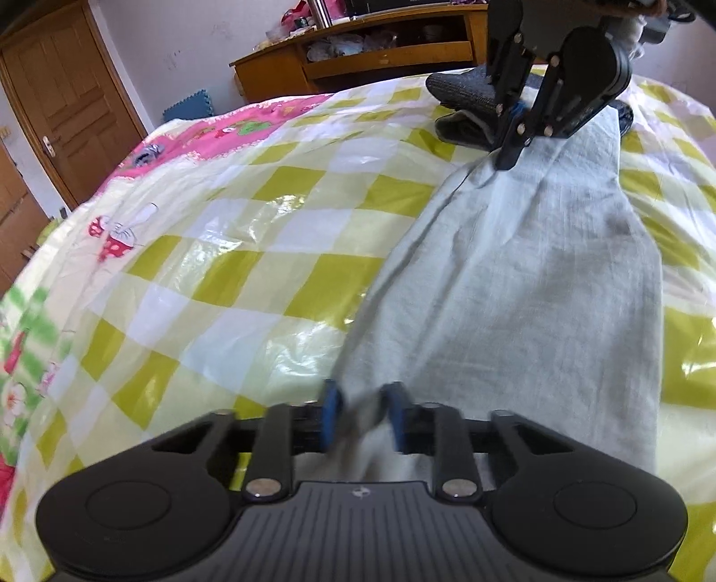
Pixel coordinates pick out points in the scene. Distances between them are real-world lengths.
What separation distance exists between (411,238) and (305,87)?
1209 mm

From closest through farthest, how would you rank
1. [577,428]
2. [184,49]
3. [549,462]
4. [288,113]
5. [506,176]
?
1. [549,462]
2. [577,428]
3. [506,176]
4. [288,113]
5. [184,49]

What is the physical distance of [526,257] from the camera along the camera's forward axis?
7.24 inches

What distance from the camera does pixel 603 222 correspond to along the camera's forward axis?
0.182 metres

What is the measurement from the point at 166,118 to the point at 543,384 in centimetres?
277.7

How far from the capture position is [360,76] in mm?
997

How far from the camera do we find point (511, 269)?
0.588 feet

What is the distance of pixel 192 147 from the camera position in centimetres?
57.9

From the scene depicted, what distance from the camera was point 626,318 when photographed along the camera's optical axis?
135mm

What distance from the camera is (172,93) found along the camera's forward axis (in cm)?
174.9

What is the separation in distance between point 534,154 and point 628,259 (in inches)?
5.62

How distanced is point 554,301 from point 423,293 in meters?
0.074

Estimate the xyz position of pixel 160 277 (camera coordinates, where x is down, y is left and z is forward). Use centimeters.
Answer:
(-3.0, 18.5, 27.2)

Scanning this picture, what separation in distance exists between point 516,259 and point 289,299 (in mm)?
143

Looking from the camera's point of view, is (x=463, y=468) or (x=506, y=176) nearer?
(x=463, y=468)

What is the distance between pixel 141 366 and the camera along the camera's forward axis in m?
0.212

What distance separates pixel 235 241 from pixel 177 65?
2.309 metres

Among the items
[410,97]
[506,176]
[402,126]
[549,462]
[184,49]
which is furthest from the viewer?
[184,49]

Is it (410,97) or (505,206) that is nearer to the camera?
(505,206)

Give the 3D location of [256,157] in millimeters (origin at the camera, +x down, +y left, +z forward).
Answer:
(-207, 141, 407)

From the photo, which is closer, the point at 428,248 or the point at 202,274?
the point at 428,248

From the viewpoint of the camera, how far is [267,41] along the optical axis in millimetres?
1068

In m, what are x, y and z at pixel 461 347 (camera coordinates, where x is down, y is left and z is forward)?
(0.018, -0.050, 0.160)
